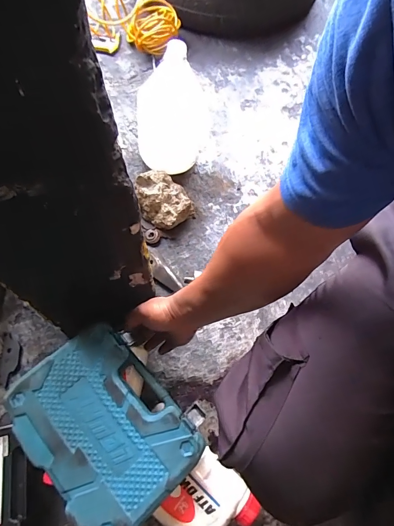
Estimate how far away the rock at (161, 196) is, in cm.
77.0
